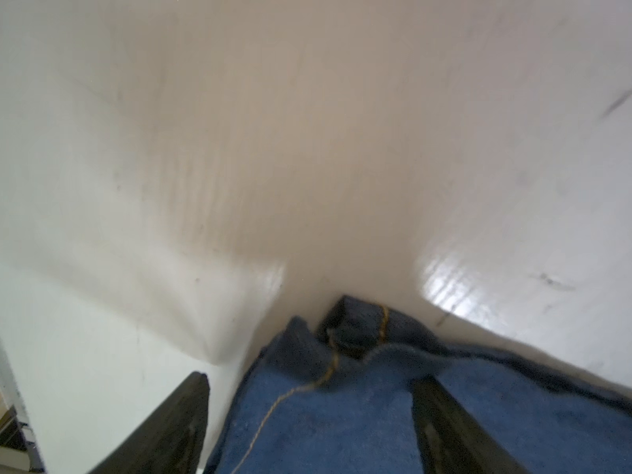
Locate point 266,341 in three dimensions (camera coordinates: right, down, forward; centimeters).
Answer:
(-1.8, 3.4, 9.3)

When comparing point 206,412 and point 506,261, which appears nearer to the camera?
point 506,261

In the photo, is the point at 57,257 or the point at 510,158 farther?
the point at 57,257

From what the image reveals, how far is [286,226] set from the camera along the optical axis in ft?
0.232

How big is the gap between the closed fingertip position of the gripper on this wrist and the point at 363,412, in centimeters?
2.2

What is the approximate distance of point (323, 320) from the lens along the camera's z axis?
87 mm

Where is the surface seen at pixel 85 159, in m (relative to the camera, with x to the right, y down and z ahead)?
(-0.058, -0.018, 0.065)

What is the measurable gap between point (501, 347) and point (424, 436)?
0.037 meters

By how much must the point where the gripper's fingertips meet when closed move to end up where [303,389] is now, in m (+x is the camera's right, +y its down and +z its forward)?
(-0.002, -0.001, -0.002)

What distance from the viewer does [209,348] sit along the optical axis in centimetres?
9.7

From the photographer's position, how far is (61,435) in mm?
143

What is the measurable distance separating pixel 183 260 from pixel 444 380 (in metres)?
0.090

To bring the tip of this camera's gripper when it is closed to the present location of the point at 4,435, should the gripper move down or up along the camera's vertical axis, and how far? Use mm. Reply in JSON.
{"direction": "down", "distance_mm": 113}

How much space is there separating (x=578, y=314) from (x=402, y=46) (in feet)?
0.284

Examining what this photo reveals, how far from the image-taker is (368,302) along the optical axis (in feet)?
0.267

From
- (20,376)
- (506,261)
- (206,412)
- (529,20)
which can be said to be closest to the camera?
(529,20)

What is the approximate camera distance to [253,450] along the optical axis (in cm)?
11.3

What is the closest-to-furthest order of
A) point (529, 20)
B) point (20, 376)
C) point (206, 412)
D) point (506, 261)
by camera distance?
point (529, 20) < point (506, 261) < point (206, 412) < point (20, 376)

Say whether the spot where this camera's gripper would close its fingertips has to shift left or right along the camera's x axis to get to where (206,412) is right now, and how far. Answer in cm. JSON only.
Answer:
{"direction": "left", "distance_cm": 3.6}

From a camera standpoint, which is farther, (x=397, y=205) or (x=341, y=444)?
(x=341, y=444)

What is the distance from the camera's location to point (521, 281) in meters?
0.074

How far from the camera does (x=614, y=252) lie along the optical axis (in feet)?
0.223

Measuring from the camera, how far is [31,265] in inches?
3.30

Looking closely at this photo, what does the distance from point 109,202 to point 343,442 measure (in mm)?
115

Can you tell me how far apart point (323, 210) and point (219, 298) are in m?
0.045

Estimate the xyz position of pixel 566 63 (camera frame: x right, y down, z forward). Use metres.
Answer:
(0.047, -0.030, 0.050)

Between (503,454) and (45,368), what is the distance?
0.552 feet
